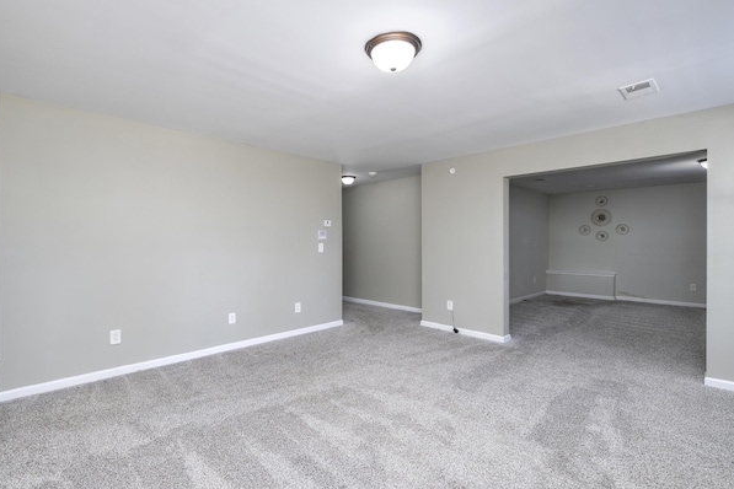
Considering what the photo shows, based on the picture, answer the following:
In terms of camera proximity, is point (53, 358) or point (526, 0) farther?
point (53, 358)

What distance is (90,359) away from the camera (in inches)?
124

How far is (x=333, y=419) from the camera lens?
2.50m

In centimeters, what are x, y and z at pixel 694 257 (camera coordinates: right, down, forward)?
(612, 24, 686)

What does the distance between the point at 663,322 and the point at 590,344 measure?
2.09 meters

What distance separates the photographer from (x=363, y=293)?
7158 millimetres

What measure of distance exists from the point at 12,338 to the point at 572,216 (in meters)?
9.36

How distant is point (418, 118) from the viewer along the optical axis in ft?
10.9

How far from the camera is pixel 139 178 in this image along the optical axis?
3.40 m

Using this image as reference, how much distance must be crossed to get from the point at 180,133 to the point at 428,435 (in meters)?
3.59

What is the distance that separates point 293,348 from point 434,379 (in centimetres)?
172

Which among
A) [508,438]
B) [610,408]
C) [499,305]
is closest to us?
[508,438]

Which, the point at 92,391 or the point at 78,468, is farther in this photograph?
the point at 92,391

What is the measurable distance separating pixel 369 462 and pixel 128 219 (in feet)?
9.87

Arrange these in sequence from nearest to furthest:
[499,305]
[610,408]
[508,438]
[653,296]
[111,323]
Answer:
[508,438] < [610,408] < [111,323] < [499,305] < [653,296]

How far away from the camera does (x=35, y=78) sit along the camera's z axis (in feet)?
8.05

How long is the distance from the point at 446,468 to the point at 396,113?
2688mm

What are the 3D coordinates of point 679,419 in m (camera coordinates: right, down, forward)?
(2.18, 1.22, 2.56)

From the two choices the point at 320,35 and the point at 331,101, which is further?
the point at 331,101

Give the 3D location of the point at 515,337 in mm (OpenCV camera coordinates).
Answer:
(1919, 1200, 4685)

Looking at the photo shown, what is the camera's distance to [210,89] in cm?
266

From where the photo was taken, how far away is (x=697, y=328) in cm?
509

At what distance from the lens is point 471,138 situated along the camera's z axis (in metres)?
3.97
